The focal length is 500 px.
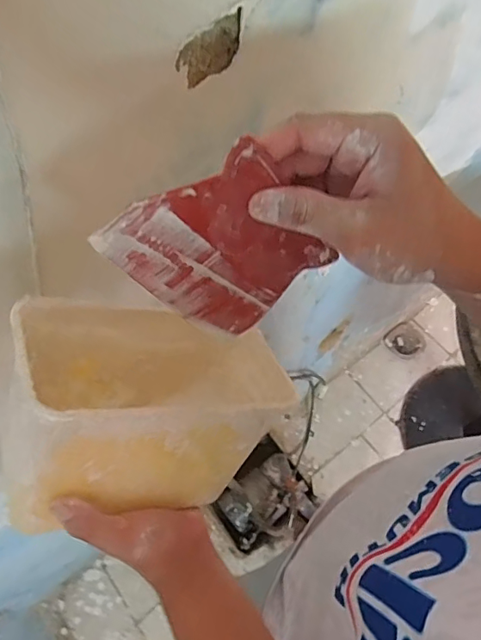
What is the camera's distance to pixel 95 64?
342 mm

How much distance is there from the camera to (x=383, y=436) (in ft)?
5.024

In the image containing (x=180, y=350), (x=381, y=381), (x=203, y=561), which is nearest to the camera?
(x=203, y=561)

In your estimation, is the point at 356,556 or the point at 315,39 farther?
the point at 315,39

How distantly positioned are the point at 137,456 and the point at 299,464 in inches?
47.61

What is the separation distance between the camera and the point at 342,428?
1536 mm

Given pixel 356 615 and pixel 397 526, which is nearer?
pixel 356 615

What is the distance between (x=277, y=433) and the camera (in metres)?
1.498

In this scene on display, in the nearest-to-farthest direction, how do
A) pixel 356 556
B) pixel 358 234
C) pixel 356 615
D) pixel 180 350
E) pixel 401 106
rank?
pixel 358 234 < pixel 356 615 < pixel 356 556 < pixel 180 350 < pixel 401 106

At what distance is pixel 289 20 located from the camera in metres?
0.412

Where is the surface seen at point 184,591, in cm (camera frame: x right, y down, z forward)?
(-4.1, 20.1, 36.7)

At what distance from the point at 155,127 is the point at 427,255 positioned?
26.3 centimetres

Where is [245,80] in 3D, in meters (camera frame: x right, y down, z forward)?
(0.004, -0.209, 0.434)

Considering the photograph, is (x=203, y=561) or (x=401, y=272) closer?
(x=401, y=272)

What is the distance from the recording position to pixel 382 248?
0.256 metres

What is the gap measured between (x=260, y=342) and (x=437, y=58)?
464 millimetres

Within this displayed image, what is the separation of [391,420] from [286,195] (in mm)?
1410

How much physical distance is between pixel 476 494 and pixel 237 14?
0.377 m

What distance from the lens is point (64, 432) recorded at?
0.284m

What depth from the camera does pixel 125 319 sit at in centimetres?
39.5

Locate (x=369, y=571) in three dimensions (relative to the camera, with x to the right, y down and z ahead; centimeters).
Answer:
(8.1, 15.8, 31.1)

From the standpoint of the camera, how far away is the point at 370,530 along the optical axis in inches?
14.83

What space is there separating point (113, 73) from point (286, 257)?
0.616 ft
